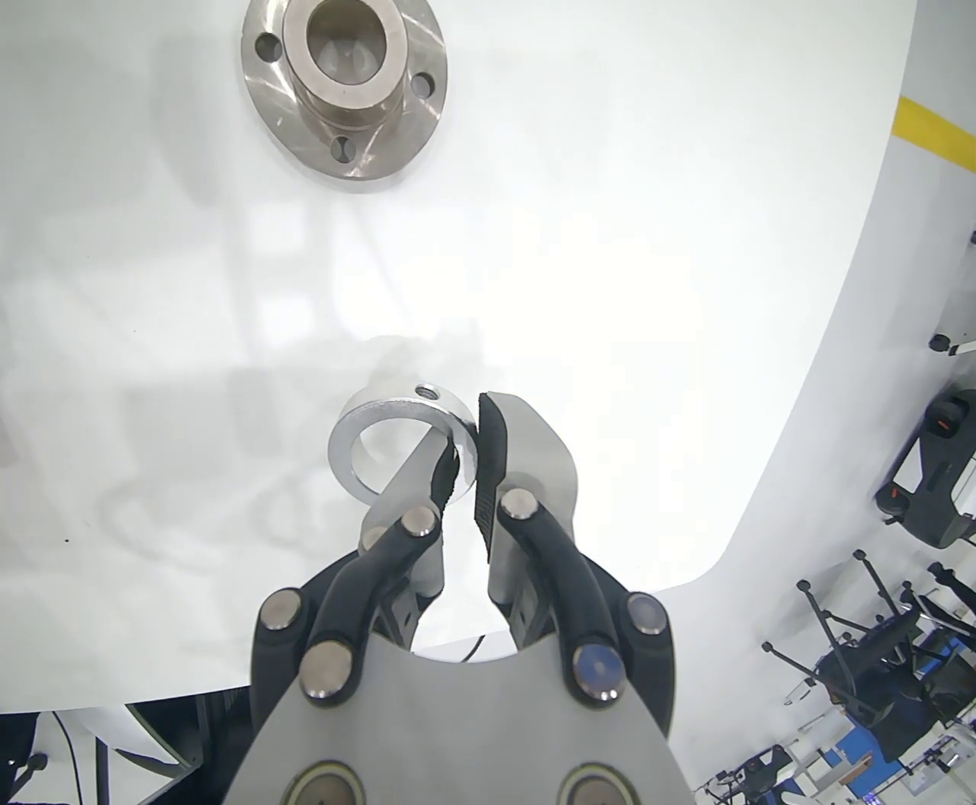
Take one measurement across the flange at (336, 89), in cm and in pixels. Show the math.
Real size ≈ 5.6 cm
Endpoints: (248, 89), (445, 89)
Size in pixels = 445 - 248 = 197 px
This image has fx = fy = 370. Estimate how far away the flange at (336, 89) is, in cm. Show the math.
Depth = focal length × real size / size in pixels = 370 × 5.6 / 197 = 10.5 cm
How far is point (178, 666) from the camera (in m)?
0.189
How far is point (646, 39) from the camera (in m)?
0.120
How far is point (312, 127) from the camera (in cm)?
10.5
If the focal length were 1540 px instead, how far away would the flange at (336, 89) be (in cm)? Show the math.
Depth = focal length × real size / size in pixels = 1540 × 5.6 / 197 = 43.8 cm
